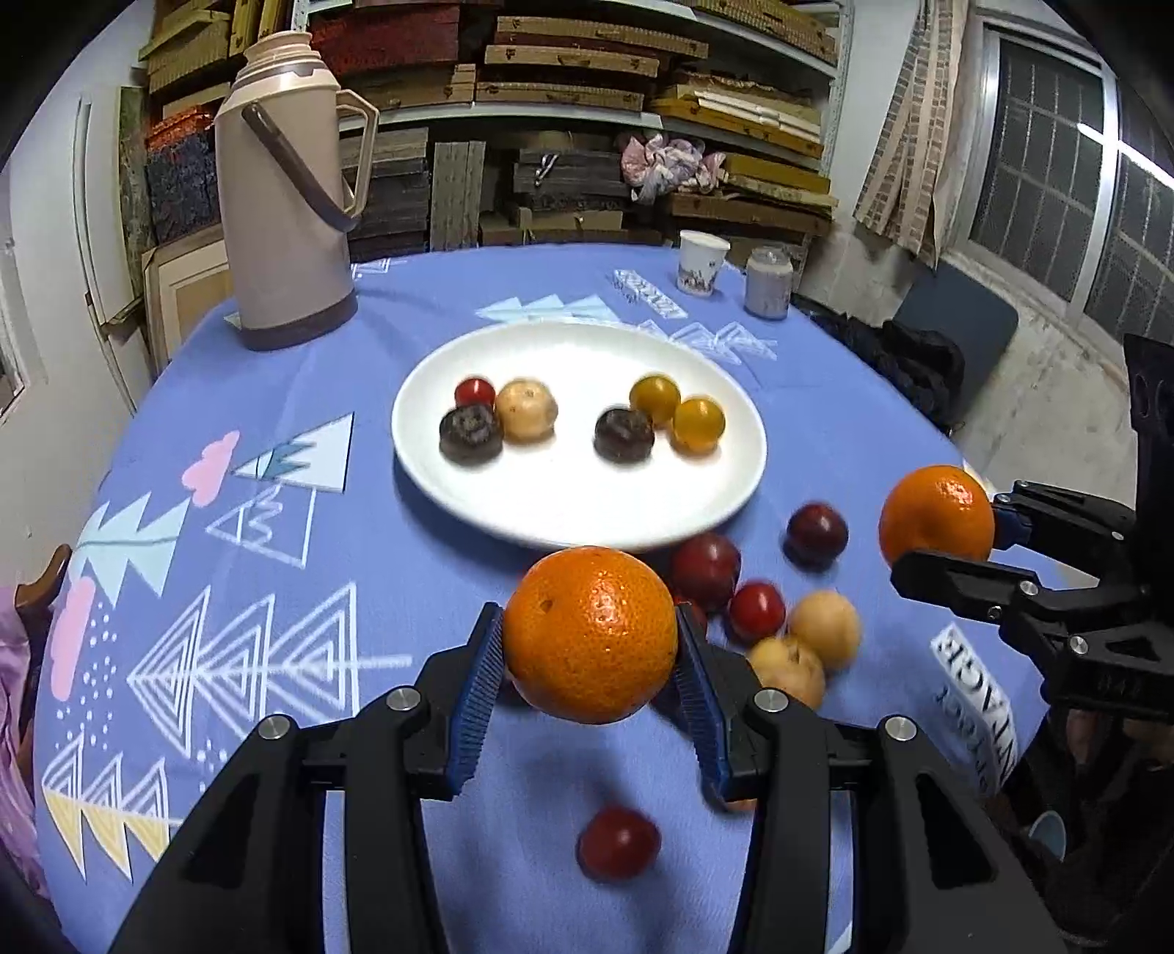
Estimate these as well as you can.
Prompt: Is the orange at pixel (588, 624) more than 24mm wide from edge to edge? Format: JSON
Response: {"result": true}

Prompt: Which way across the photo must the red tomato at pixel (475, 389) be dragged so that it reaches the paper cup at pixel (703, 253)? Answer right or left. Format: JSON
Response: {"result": "right"}

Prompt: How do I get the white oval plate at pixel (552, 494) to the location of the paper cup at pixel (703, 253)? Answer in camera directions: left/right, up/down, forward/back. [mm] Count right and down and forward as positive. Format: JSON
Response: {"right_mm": 180, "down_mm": -336, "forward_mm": 264}

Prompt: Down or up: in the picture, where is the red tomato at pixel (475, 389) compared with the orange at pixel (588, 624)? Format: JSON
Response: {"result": "up"}

